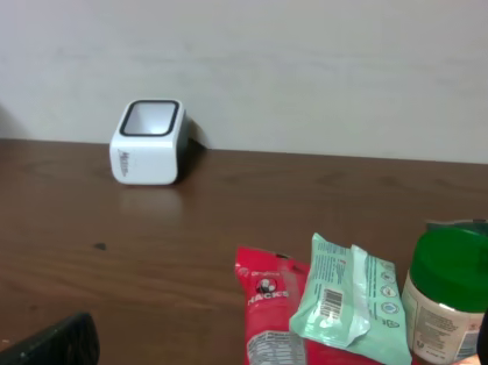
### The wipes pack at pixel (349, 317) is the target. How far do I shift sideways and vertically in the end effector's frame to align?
right: 2in, down: 4in

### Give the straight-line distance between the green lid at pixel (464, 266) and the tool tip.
8in

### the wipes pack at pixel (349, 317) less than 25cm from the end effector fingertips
yes

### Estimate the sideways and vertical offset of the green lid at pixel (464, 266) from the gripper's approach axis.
right: 5in, down: 3in

